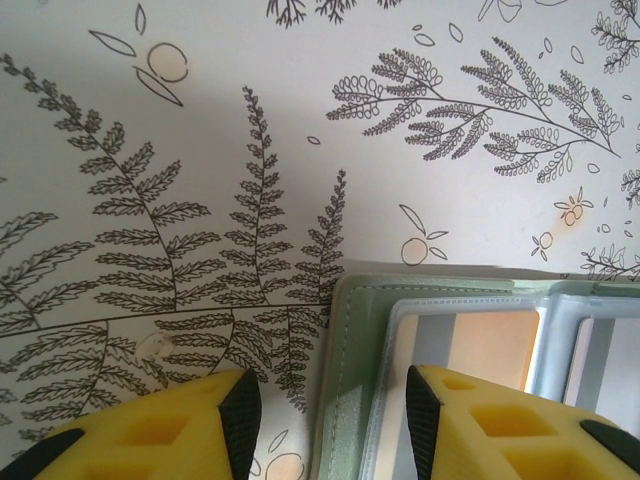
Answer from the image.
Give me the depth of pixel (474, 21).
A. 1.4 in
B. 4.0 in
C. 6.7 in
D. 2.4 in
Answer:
B
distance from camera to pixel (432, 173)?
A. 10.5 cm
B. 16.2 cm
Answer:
A
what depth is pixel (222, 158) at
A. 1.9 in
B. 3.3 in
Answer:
B
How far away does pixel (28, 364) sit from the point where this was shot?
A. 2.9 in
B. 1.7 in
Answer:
A
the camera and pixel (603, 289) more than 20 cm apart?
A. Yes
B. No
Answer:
B
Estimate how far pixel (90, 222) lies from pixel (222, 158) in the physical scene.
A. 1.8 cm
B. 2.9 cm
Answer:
B
